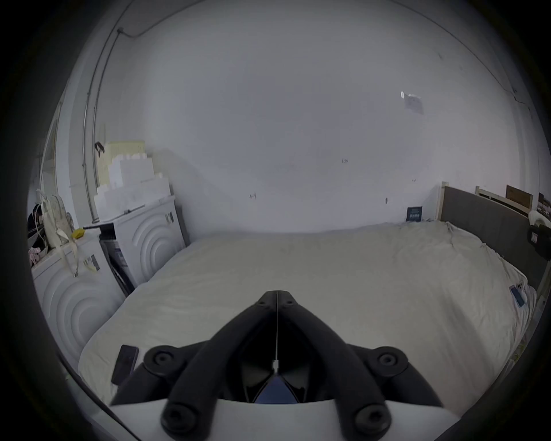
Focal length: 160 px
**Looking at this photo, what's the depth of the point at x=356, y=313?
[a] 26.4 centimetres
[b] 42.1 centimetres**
b

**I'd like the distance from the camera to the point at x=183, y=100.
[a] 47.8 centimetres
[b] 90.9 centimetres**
b

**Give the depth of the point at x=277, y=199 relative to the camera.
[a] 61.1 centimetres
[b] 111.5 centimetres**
b

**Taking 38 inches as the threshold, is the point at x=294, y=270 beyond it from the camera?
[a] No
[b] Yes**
a

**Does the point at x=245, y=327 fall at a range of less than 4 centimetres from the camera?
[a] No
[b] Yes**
a

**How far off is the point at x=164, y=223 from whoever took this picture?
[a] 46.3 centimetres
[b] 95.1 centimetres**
b

